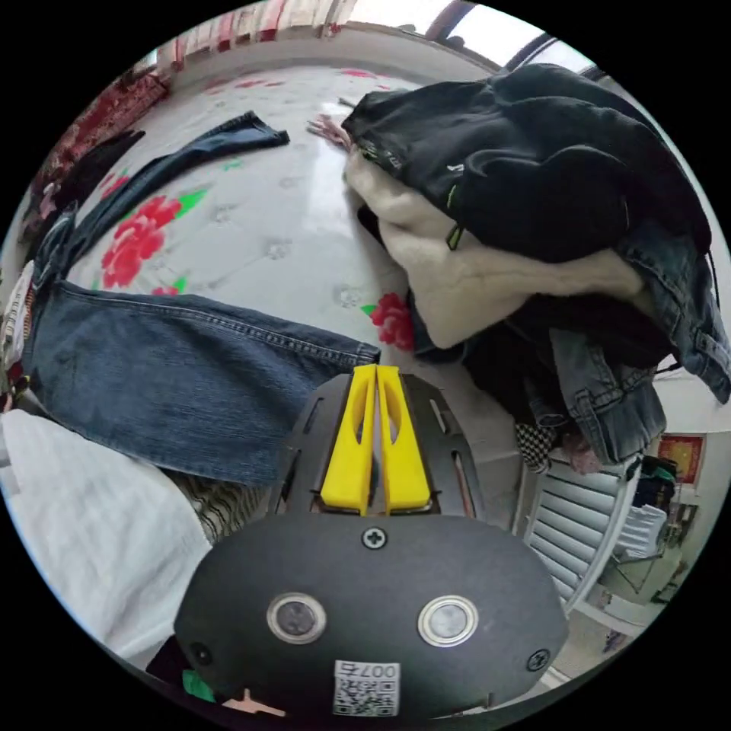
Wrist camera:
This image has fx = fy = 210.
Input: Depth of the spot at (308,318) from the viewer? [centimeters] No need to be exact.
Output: 27 cm
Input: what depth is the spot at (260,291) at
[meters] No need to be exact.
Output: 0.26 m
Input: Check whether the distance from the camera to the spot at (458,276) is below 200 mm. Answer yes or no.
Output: yes
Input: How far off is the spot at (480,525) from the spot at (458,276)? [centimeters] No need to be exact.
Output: 17 cm
